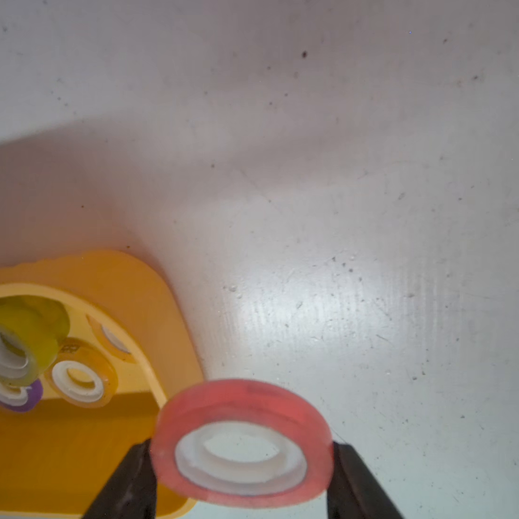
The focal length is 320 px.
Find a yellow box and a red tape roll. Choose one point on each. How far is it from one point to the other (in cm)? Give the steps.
Yellow box: at (31, 463), depth ~ 26.6 cm
Red tape roll: at (189, 420), depth ~ 8.3 cm
Difference across the image ~ 19.8 cm
Depth difference = 26.6 - 8.3 = 18.3 cm
Distance = sqrt(difference across the image**2 + depth difference**2) = sqrt(19.8**2 + 18.3**2) = 27.0 cm
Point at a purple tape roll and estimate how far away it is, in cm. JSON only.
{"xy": [15, 400], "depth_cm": 26.3}
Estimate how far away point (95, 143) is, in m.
0.165
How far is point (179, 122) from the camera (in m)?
0.154
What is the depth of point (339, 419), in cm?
22.7
